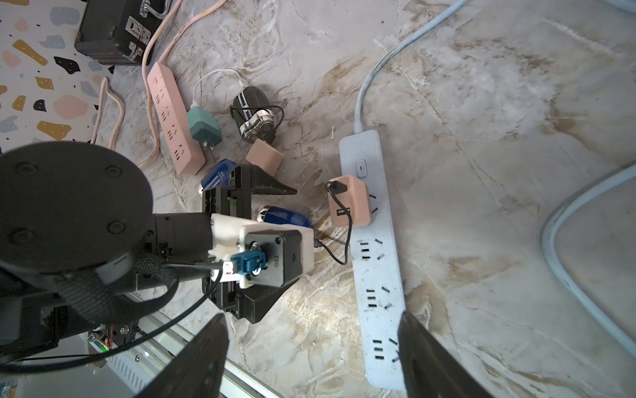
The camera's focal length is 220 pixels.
As the wrist camera sees it, which direction, right or left, brings the gripper toward contact with the black shaver? Left.
Which way, right or left, would I slide the gripper in a photo edit to move it toward the teal adapter @ <203, 126>? Left.
